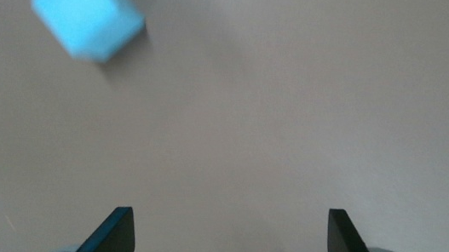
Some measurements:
> Euclidean distance, fingertips → the loose blue block at (86,6), in mm?
about 232 millimetres
